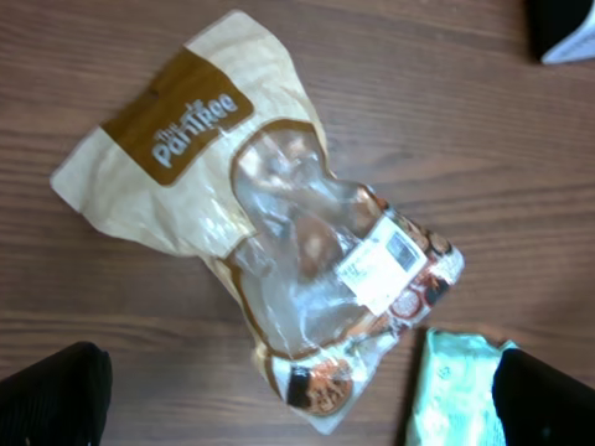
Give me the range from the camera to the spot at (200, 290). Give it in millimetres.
255
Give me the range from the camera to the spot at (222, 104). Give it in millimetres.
216
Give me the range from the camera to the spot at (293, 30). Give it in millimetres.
263
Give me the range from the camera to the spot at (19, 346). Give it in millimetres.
235
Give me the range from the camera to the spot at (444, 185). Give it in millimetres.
287
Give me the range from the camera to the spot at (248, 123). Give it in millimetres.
219
